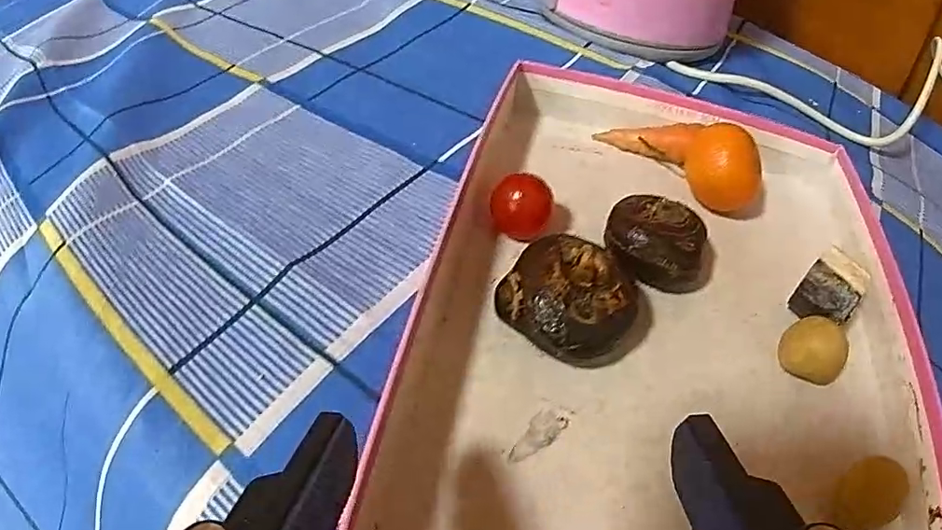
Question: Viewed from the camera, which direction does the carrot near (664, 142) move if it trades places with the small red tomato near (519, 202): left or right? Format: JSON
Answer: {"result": "left"}

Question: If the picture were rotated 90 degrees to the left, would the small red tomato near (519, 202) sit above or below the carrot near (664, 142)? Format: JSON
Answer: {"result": "below"}

